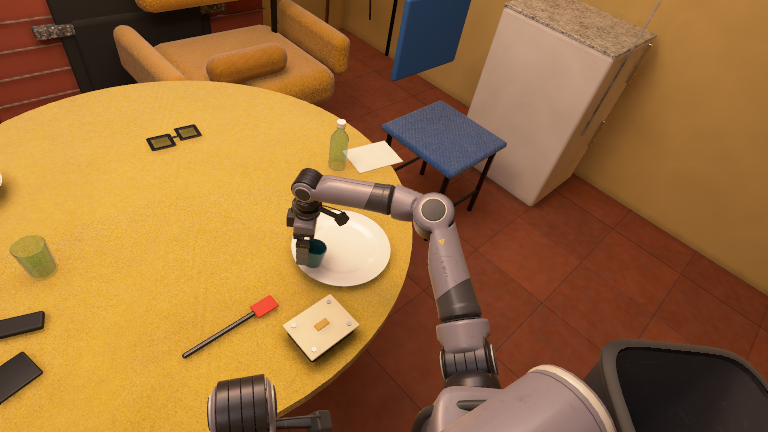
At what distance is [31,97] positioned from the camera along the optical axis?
2.04 m

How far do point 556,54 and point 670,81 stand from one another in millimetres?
724

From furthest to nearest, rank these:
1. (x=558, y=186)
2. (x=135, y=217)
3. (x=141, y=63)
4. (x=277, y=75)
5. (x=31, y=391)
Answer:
(x=558, y=186), (x=277, y=75), (x=141, y=63), (x=135, y=217), (x=31, y=391)

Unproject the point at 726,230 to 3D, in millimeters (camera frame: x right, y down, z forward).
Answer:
(1911, 81, 2416)

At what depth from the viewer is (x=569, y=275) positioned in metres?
2.28

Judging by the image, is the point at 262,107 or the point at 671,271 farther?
the point at 671,271

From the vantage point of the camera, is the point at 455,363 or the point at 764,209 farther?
the point at 764,209

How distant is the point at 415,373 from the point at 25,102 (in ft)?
7.12

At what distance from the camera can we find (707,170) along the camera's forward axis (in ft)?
7.74

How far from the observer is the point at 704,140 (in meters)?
2.31

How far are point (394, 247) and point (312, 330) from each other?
0.37 metres

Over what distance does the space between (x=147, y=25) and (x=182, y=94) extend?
84.3 cm

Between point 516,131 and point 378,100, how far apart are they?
114.4 centimetres

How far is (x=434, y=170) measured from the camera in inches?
106.85

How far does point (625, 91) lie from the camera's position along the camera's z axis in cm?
248.8

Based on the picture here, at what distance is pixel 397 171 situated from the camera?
264.9 cm

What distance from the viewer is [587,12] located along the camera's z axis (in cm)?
227.9

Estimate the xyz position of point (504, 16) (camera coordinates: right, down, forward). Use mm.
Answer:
(615, -1018, 2211)

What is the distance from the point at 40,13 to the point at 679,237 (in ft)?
11.49

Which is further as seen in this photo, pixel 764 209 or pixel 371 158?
pixel 764 209

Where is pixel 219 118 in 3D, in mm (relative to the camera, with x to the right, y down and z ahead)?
(-592, -351, 1558)

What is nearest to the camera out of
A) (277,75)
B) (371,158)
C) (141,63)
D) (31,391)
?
(31,391)

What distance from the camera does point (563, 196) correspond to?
2.74 metres
